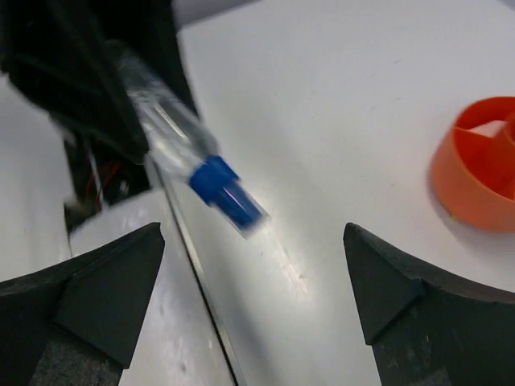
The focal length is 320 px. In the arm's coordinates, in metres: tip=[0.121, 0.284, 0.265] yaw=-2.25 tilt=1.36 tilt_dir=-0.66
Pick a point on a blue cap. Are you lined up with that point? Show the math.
Blue cap: at (213, 181)
Going straight down, the gripper lands at: (278, 308)
Error right in the image ≈ -0.018 m
Error up in the image ≈ 0.023 m
Image right, in the arm's axes = (cos(yaw), sin(yaw)) = (cos(-2.25), sin(-2.25)) = (-0.628, -0.778)
Image up, in the arm's axes = (-sin(yaw), cos(yaw)) = (0.778, -0.628)
Move = error right * image right + error up * image up = -0.018 * (-0.628, -0.778) + 0.023 * (0.778, -0.628) = (0.029, 0.000) m
New position = tip + move = (0.121, 0.284) + (0.029, 0.000) = (0.150, 0.284) m
Length of the move = sqrt(0.029^2 + 0.000^2) = 0.029 m
Lined up (within 0.02 m)? 0.029 >= 0.02, so no
